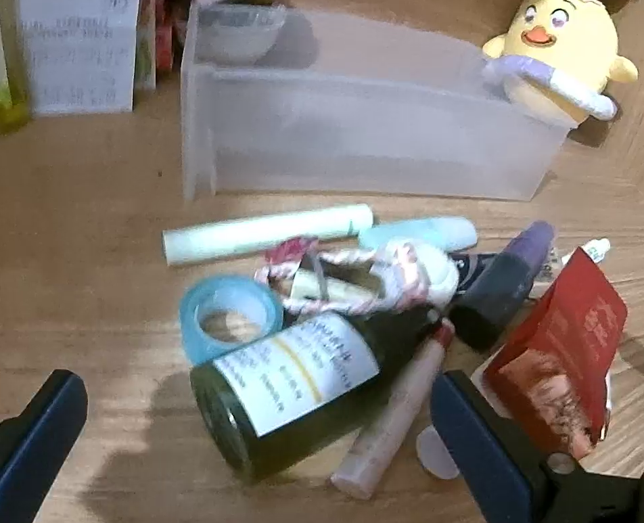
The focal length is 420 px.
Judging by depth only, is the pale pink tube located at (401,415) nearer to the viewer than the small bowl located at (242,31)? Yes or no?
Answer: Yes.
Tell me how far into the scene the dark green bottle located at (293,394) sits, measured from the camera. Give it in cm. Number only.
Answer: 11.0
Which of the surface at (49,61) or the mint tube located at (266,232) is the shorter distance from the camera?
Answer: mint tube located at (266,232)
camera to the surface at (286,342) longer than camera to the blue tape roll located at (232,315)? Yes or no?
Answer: No.
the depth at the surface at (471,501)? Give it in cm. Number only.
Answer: 13.3
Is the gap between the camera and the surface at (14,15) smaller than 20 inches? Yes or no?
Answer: Yes.
